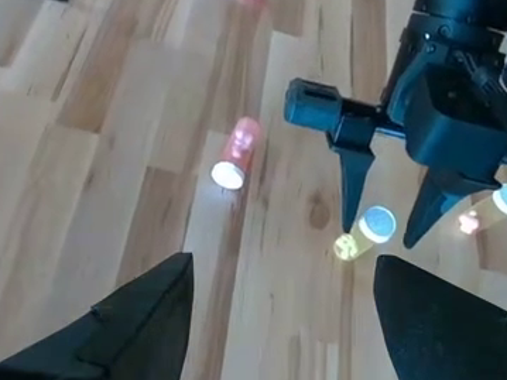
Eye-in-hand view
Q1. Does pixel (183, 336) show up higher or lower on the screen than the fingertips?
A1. Pixel (183, 336) is lower in the picture.

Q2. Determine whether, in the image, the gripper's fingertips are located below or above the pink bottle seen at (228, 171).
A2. In the image, the gripper's fingertips are below the pink bottle seen at (228, 171).

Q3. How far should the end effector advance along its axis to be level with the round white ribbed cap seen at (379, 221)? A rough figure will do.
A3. Approximately 21cm.

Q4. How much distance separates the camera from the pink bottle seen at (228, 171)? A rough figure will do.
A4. About 37cm from the camera.

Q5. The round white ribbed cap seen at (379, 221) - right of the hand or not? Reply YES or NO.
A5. YES.

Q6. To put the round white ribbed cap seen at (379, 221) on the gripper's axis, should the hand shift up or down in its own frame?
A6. It's down.

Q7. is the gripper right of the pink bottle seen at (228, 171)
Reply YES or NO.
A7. YES.

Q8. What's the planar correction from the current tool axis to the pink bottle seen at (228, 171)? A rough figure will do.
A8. Go 3cm to the left and 5cm down.

